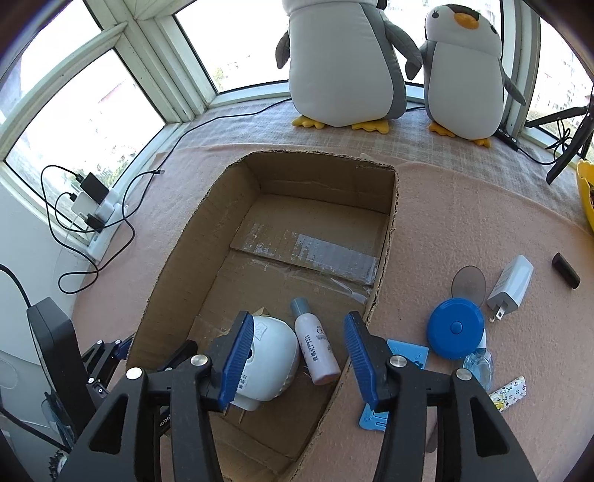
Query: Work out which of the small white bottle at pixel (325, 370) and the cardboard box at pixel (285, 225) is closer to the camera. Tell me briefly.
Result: That's the small white bottle.
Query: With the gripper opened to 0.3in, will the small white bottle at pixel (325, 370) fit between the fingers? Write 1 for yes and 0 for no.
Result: 0
